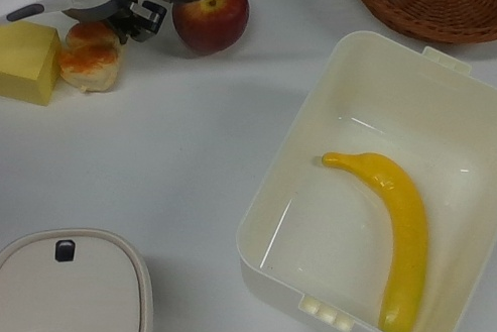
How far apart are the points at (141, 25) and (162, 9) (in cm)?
2.6
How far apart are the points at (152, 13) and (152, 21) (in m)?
0.008
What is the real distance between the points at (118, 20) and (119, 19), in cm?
0.1
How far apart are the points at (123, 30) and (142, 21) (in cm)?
4.2
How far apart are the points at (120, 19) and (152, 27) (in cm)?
4.9
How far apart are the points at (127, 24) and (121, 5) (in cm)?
8.5
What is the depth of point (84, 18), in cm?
79.5
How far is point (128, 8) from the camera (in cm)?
82.0
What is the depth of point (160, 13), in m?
0.838
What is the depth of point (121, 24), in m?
0.869
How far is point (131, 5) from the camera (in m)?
0.830
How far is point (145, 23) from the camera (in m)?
0.839
